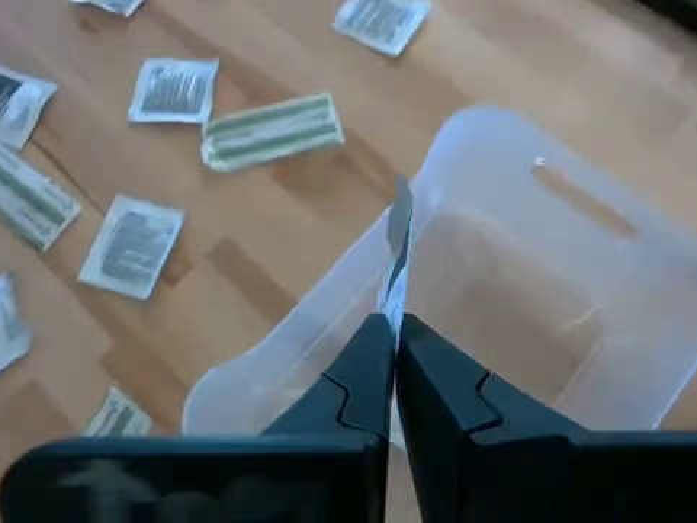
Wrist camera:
<question>How broad is the square packet near (173, 95) in millimeters?</question>
<answer>To fit around the square packet near (173, 95), the fingers should spread 55mm.</answer>
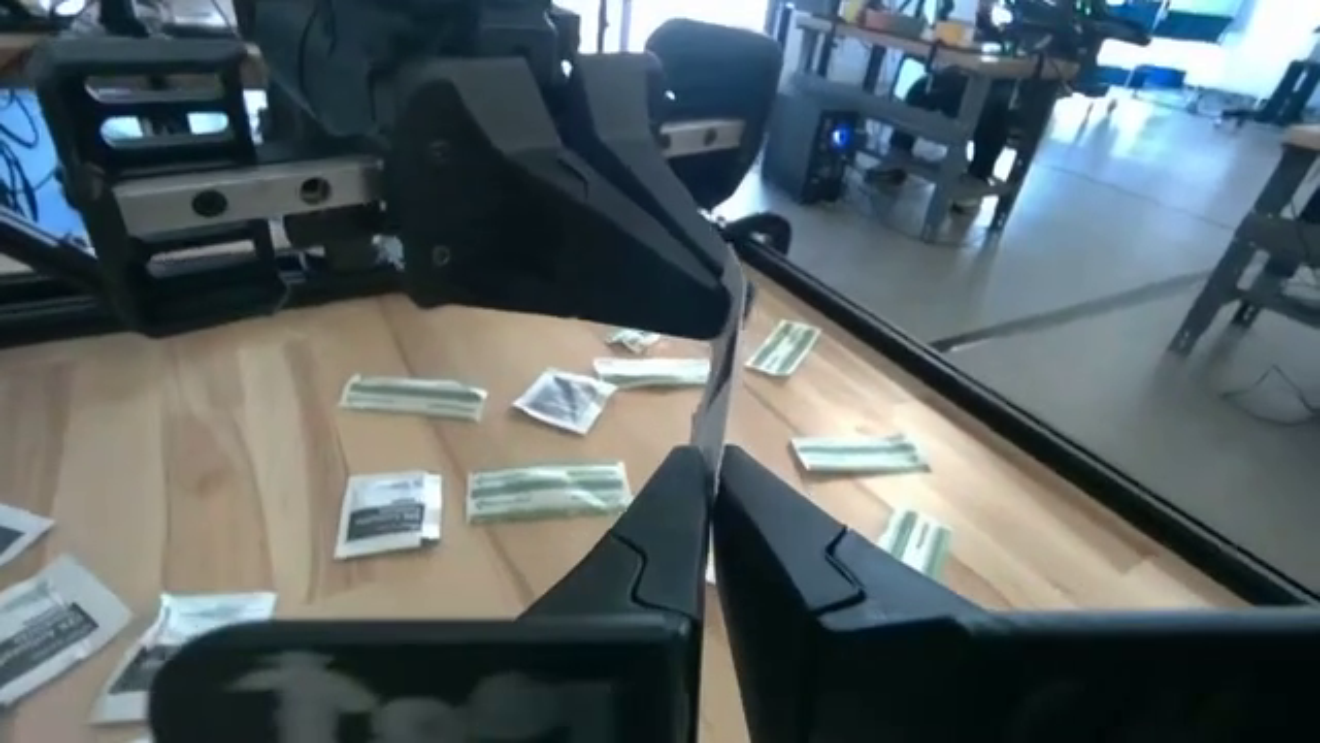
<question>How broad is the white packet near (392, 502) in millimeters?</question>
<answer>To fit around the white packet near (392, 502), the fingers should spread 49mm.</answer>
